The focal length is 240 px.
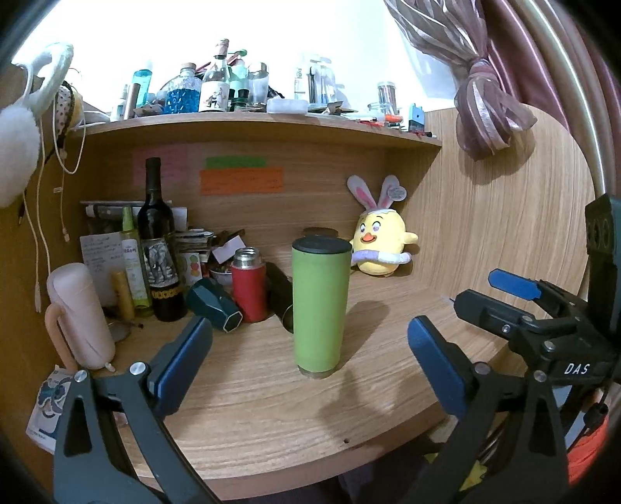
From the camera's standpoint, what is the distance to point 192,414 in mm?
206

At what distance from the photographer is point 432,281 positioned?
553mm

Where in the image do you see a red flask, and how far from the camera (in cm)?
(249,285), 38.3 cm

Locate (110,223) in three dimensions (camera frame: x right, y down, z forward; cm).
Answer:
(-38.9, -5.5, 34.0)

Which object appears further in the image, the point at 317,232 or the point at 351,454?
the point at 317,232

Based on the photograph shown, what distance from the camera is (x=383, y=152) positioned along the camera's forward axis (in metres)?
0.659

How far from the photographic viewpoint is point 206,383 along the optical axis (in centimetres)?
25.9

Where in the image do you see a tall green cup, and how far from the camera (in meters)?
(319, 306), 0.251 meters

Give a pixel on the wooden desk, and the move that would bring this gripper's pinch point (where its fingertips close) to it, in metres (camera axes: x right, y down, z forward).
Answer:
(272, 419), offset (-0.043, 0.155, 0.089)

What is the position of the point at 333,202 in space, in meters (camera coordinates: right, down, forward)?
(0.064, -0.139, 0.652)

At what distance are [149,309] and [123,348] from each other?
0.369 feet

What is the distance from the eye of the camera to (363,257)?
576 millimetres

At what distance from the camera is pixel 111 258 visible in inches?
13.03

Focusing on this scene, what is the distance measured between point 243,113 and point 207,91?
0.285 ft

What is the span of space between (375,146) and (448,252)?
13.48 inches

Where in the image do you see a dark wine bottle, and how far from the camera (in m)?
(157, 248), 0.336 m

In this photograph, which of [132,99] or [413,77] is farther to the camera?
[413,77]

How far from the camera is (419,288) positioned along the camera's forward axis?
1.828ft

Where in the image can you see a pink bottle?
(80, 316)

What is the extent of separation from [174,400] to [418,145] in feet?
2.012

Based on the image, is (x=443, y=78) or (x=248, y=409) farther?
(x=443, y=78)

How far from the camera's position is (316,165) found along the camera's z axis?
0.602 meters
